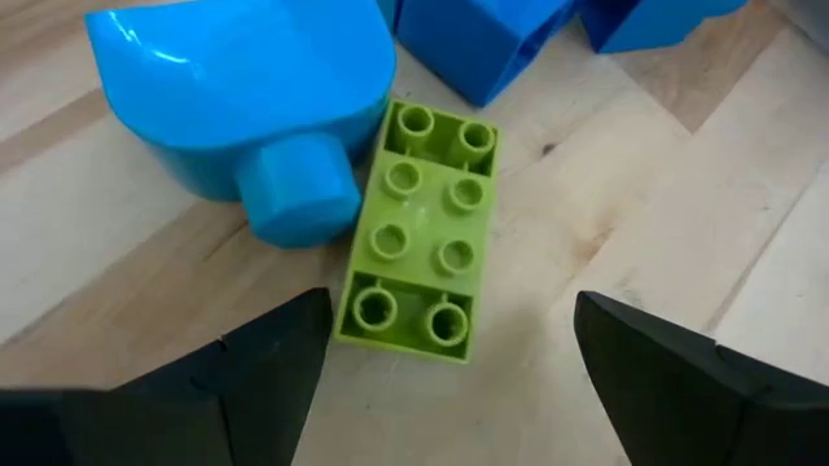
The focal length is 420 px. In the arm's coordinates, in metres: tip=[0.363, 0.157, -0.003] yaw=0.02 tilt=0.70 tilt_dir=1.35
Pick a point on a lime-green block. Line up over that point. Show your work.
Lime-green block: at (421, 233)
Going straight down, the gripper lands at: (455, 307)
Error right in the picture: about -0.012 m
Error up in the picture: about 0.015 m
Picture right, in the arm's axes = (cos(yaw), sin(yaw)) = (cos(0.02), sin(0.02)) = (1.000, 0.020)
Picture up, in the arm's axes = (-sin(yaw), cos(yaw)) = (-0.020, 1.000)
Move = error right * picture right + error up * picture up = -0.012 * (1.000, 0.020) + 0.015 * (-0.020, 1.000) = (-0.012, 0.015) m
Goal = tip + move = (0.363, 0.157) + (-0.012, 0.015) = (0.351, 0.172) m
Length of the move = sqrt((-0.012)^2 + 0.015^2) = 0.019 m
Lined up before the move (within 0.02 m)? 0.019 < 0.02, so yes
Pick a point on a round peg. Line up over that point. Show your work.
Round peg: at (246, 110)
Going straight down, the gripper lands at: (455, 307)
Error right in the picture: about -0.052 m
Error up in the picture: about 0.037 m
Picture right, in the arm's axes = (cos(yaw), sin(yaw)) = (cos(0.02), sin(0.02)) = (1.000, 0.020)
Picture up, in the arm's axes = (-sin(yaw), cos(yaw)) = (-0.020, 1.000)
Move = error right * picture right + error up * picture up = -0.052 * (1.000, 0.020) + 0.037 * (-0.020, 1.000) = (-0.053, 0.036) m
Goal = tip + move = (0.363, 0.157) + (-0.053, 0.036) = (0.310, 0.193) m
Length of the move = sqrt((-0.053)^2 + 0.036^2) = 0.064 m
Lined up before the move (within 0.02 m)? 0.064 >= 0.02, so no
